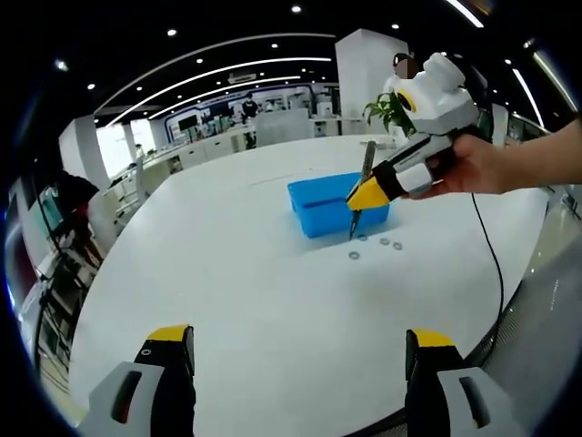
- What's the z-distance of the spot at <185, 127> from the camera?
- About 141.6 in from the camera.
- Which would the camera see as farther away: the spot at <287, 275> or the spot at <307, 373>?
- The spot at <287, 275> is further away.
- distance camera the spot at <166, 193>
- The depth is 24.6 in.
